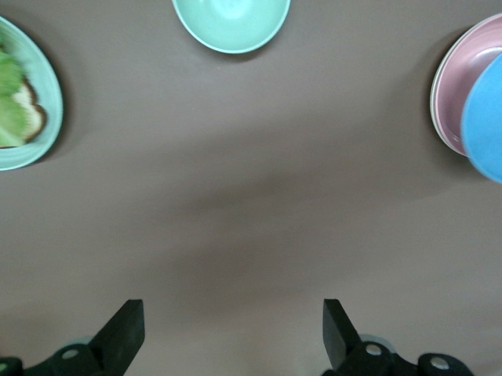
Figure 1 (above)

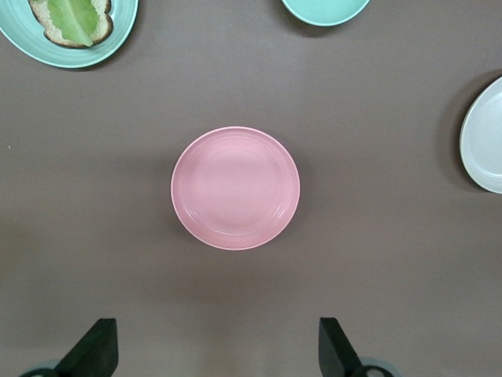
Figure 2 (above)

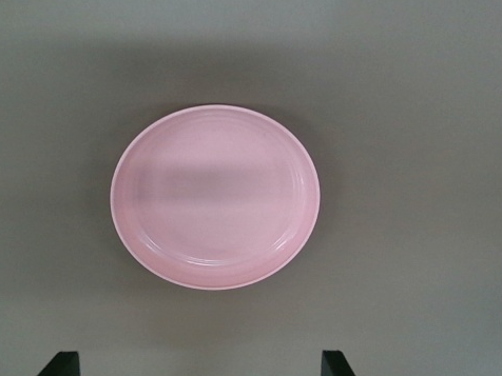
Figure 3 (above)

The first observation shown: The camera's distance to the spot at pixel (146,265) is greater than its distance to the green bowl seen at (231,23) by 4.5 in.
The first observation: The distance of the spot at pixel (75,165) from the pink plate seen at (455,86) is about 22.0 in.
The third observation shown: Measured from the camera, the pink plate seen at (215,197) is 16.2 in away.
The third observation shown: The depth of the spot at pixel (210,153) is 15.3 in.
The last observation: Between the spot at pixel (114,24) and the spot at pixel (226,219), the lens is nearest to the spot at pixel (114,24).
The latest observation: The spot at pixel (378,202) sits 17.2 in from the camera.
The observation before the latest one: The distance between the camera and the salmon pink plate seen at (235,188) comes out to 21.7 in.
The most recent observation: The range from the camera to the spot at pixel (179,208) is 16.2 in.
